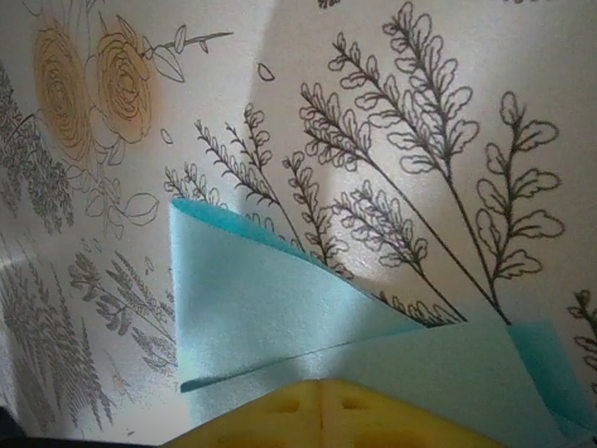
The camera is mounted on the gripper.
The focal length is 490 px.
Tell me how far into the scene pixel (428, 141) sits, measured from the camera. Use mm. Approximately 64 mm
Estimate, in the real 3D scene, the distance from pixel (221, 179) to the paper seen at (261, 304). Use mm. Approximately 26 mm
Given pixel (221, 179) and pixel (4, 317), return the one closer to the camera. Pixel (221, 179)
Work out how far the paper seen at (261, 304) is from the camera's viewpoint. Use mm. Approximately 97 mm
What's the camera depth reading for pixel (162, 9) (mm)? Approximately 98 mm
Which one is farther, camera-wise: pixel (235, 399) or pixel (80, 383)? Pixel (80, 383)
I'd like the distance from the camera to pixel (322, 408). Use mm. Approximately 78 mm
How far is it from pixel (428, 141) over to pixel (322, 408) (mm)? Approximately 44 mm
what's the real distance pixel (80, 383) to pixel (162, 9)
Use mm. Approximately 184 mm
